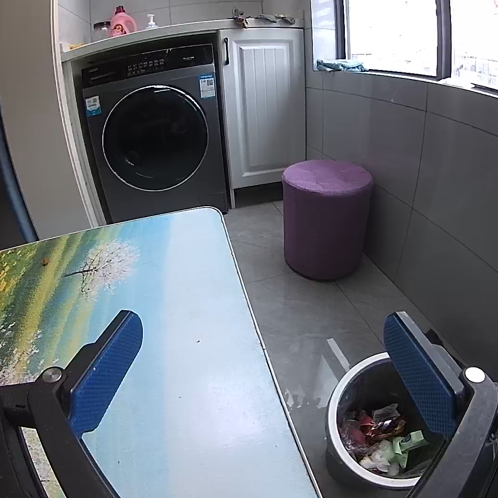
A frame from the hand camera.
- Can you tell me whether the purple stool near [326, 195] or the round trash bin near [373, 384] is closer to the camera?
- the round trash bin
